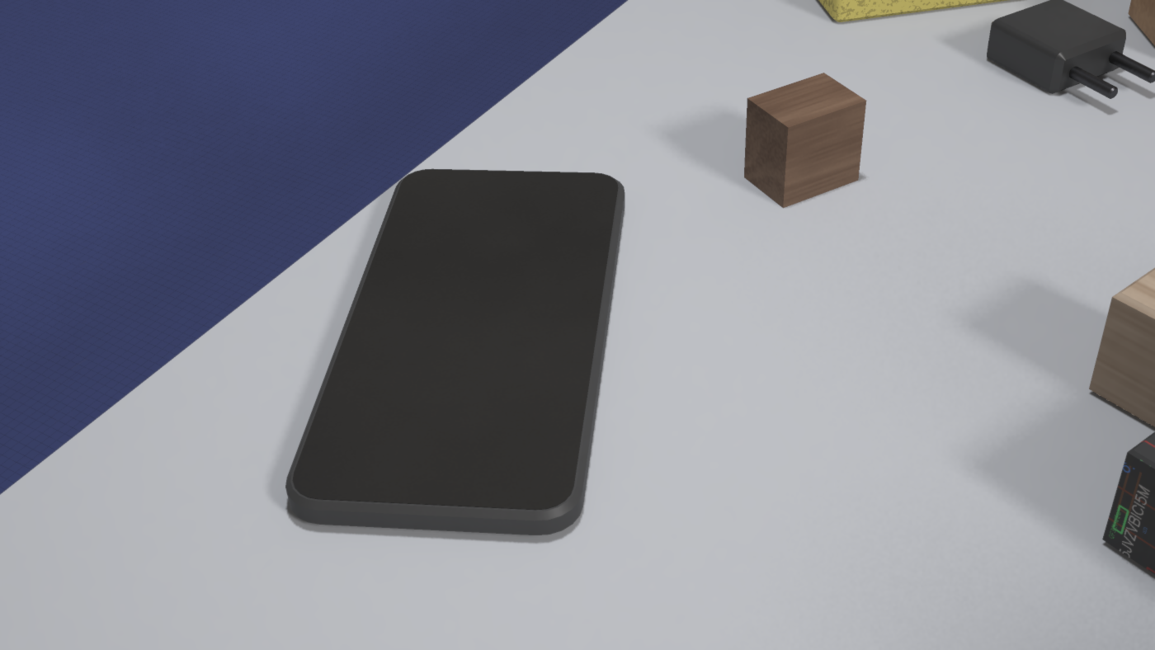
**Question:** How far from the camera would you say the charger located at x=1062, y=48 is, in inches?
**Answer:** Approx. 18.6 in

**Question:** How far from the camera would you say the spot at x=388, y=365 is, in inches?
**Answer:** Approx. 14.5 in

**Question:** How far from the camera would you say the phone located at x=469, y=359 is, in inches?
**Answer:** Approx. 14.5 in

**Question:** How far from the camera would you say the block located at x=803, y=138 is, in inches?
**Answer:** Approx. 16.6 in

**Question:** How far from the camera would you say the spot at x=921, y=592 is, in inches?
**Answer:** Approx. 12.3 in

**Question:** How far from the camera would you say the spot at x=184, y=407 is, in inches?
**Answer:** Approx. 14.6 in

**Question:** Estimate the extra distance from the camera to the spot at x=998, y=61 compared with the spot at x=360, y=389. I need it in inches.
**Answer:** Approx. 5.3 in

